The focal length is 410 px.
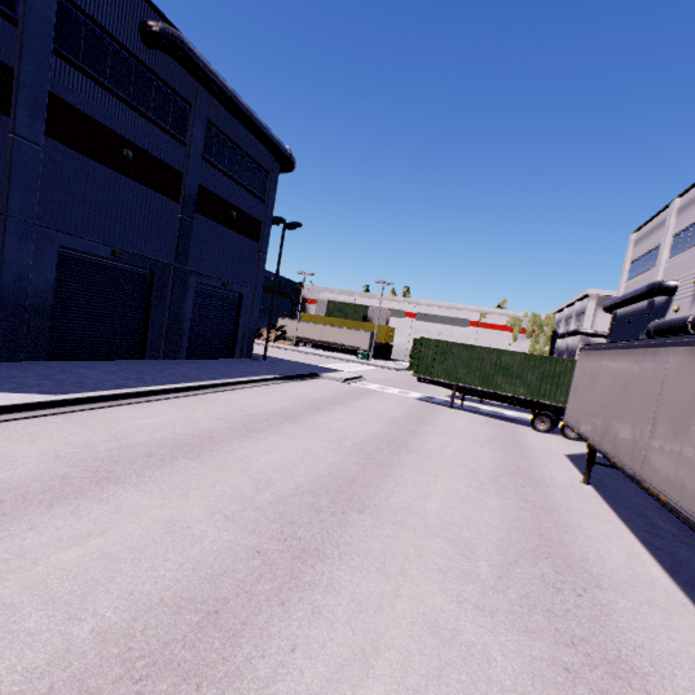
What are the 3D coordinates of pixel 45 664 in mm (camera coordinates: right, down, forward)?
(-2516, 2649, 3177)

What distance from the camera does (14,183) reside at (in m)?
13.3

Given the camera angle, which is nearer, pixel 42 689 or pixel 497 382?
pixel 42 689

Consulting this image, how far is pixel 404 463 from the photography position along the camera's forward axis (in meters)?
10.9

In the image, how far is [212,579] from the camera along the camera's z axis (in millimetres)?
4686

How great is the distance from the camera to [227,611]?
420cm

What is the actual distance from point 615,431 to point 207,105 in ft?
74.2

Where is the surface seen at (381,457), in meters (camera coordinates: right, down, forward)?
(0.88, 3.00, 11.07)

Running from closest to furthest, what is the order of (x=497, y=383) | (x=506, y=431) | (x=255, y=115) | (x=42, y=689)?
(x=42, y=689) → (x=506, y=431) → (x=497, y=383) → (x=255, y=115)

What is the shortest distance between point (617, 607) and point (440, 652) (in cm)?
319

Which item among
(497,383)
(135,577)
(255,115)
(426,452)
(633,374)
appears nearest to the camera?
(135,577)

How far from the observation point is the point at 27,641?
336 cm

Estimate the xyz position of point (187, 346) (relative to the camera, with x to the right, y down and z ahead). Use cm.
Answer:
(-906, -1, 2284)

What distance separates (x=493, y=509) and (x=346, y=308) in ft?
193

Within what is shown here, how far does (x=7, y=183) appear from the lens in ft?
43.0

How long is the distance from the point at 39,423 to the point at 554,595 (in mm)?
10472

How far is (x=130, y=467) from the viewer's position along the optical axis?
292 inches

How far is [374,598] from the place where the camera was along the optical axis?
16.1 feet

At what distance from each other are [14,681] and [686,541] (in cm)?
1142

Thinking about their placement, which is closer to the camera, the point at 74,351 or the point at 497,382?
the point at 74,351

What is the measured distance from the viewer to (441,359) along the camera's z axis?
23138 mm

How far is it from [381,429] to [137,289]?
13398mm

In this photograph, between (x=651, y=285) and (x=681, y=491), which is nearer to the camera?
(x=681, y=491)
